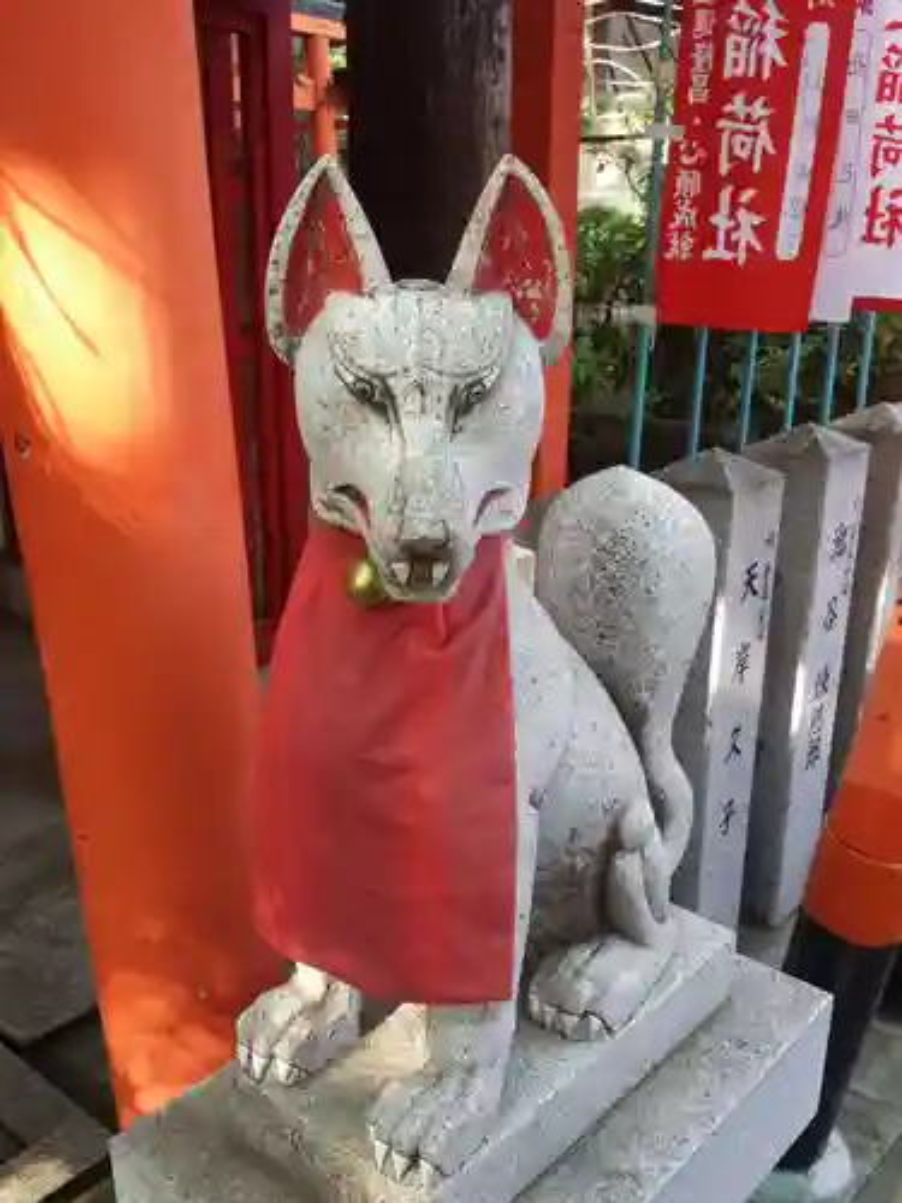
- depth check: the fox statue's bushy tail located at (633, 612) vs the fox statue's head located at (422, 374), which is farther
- The fox statue's bushy tail, I'd say.
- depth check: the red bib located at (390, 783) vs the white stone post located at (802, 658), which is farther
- The white stone post, I'd say.
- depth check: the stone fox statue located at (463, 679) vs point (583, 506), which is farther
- Point (583, 506), I'd say.
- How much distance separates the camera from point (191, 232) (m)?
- 1.472 m, roughly.
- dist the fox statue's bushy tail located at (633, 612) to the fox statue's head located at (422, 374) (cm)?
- About 31.8 cm apart.
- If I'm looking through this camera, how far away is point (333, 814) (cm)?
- The camera is 119.8 cm from point (333, 814).
